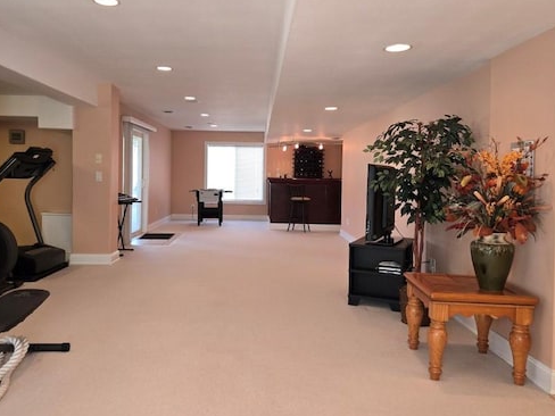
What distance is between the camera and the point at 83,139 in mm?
5285

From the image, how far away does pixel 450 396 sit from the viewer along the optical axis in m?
2.50

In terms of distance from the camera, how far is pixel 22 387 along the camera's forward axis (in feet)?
7.70

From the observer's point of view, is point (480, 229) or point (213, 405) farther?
point (480, 229)

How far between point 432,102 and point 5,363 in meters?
4.11

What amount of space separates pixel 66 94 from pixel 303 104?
8.44 ft

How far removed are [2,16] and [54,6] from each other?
0.50 metres

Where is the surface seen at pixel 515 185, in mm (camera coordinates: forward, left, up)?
(2587, -1326, 129)

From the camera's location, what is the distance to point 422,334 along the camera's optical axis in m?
3.49

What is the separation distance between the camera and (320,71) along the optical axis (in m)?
3.52

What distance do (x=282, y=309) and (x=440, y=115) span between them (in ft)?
7.62

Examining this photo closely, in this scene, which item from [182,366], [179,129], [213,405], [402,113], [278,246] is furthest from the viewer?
[179,129]

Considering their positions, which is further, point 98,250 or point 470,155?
point 98,250

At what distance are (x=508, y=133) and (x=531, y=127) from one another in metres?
0.24

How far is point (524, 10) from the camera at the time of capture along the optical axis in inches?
91.4

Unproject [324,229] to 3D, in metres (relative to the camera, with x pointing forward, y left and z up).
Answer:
(9.58, -0.99, -0.44)

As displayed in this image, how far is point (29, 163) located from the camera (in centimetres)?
468

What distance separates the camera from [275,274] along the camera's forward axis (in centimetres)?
531

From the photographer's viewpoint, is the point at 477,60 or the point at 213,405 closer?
the point at 213,405

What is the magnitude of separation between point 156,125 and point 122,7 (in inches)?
261

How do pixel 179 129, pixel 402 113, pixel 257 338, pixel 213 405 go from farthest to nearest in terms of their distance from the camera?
pixel 179 129, pixel 402 113, pixel 257 338, pixel 213 405

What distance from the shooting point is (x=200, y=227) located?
9.47 metres

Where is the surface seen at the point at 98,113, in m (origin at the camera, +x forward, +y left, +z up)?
(5.24, 2.20, 1.17)
